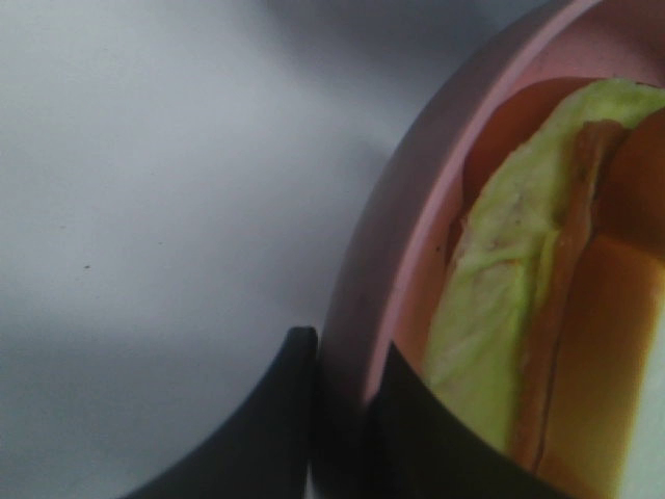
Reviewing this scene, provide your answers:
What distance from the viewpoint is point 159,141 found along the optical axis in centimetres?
22.6

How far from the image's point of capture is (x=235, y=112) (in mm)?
244

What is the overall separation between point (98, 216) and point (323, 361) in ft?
0.511

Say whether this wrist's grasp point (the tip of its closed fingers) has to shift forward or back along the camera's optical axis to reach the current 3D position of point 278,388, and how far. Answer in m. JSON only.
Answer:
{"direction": "back", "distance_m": 0.032}

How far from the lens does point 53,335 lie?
8.46 inches

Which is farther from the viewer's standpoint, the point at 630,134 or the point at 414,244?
the point at 630,134

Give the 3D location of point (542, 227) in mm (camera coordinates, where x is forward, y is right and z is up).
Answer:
(127, 51, 1)

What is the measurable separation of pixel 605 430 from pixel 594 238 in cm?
4.4

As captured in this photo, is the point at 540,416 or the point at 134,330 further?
the point at 134,330

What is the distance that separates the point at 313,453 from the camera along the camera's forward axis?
9.8 cm

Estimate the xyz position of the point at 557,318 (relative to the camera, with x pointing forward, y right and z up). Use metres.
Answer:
(0.127, 0.054, -0.022)

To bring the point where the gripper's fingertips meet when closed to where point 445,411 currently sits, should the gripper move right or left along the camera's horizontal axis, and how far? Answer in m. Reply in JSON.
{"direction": "right", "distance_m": 0.017}

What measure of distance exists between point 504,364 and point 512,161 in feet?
0.163

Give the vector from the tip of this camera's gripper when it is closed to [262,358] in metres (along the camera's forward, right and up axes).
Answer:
(0.154, -0.037, -0.037)

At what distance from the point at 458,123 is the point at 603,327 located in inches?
2.46

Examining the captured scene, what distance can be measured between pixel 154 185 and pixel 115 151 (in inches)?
0.83

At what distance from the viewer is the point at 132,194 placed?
0.733 feet

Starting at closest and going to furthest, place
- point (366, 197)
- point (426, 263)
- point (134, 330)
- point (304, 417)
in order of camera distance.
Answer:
point (304, 417) < point (426, 263) < point (134, 330) < point (366, 197)

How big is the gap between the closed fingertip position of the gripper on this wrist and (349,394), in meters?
0.031

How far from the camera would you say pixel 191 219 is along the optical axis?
0.240 meters

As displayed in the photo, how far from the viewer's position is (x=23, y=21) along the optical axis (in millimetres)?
191

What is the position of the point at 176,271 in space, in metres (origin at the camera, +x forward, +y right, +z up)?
(0.240, -0.072, -0.019)

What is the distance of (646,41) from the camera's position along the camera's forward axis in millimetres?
143

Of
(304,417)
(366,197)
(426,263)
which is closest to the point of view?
(304,417)

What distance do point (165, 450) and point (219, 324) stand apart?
0.210 feet

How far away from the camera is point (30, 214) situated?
203 mm

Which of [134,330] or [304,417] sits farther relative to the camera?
[134,330]
